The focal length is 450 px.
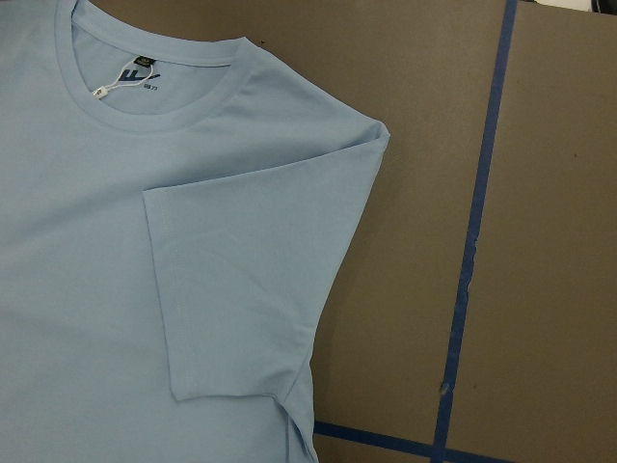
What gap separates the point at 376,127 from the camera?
380 mm

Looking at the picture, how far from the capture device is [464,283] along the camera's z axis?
1.227 feet

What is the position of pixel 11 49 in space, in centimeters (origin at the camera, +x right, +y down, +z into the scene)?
(-28.0, -16.9, 41.5)

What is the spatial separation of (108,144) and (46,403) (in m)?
0.228

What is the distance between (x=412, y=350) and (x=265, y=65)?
0.913ft

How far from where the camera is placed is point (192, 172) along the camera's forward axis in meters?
0.395

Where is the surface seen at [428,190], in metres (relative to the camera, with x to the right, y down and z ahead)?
(0.103, -0.034, 0.385)

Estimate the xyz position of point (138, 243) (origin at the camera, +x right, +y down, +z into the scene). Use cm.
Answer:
(-14.8, 1.2, 38.6)

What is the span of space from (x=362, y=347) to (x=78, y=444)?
0.813ft

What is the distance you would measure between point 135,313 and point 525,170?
14.00 inches

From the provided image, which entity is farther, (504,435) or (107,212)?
(107,212)

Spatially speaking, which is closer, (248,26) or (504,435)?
(504,435)

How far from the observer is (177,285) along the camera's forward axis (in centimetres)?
37.7

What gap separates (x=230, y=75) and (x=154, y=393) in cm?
28.2

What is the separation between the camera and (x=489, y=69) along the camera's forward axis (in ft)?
1.302

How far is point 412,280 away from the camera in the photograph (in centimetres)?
37.6

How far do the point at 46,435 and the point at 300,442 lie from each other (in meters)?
0.211

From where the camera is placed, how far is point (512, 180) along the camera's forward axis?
38.4cm

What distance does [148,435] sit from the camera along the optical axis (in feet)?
1.196

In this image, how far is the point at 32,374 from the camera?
0.375 meters

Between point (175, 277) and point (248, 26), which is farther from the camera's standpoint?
point (248, 26)
